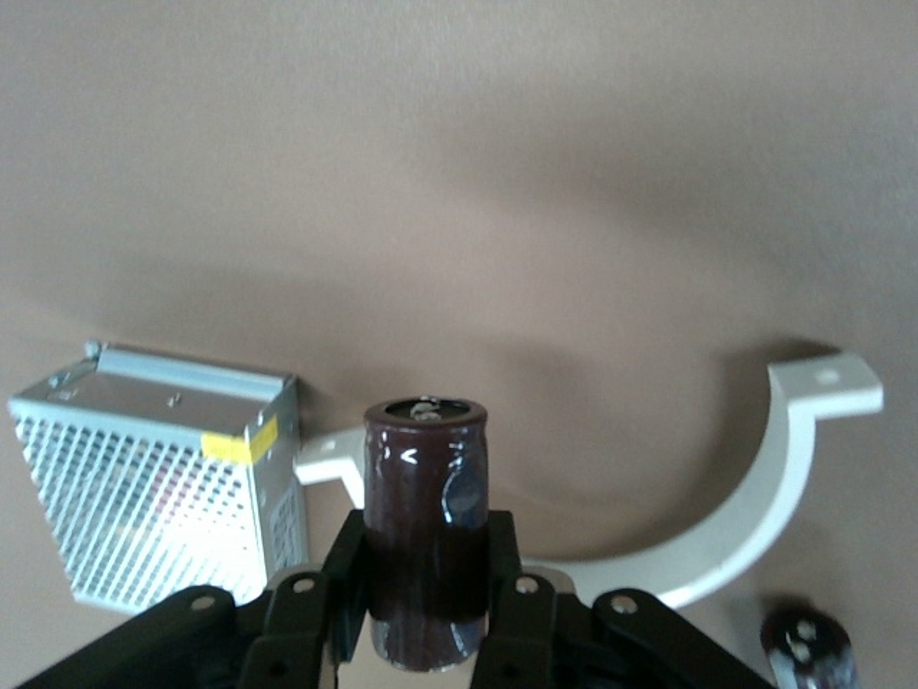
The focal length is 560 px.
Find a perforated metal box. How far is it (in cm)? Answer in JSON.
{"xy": [161, 455], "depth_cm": 20.2}
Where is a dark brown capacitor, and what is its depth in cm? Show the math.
Location: (425, 513)
Edges: (367, 533), (485, 533)
Apparent span = 485 − 367 = 118 px
True span ≈ 2.8 cm
Depth = focal length × true span ÷ apparent span = 560 × 2.8 ÷ 118 = 13.3 cm
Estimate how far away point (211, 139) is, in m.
0.188
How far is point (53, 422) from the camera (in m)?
0.205
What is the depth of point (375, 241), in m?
0.193
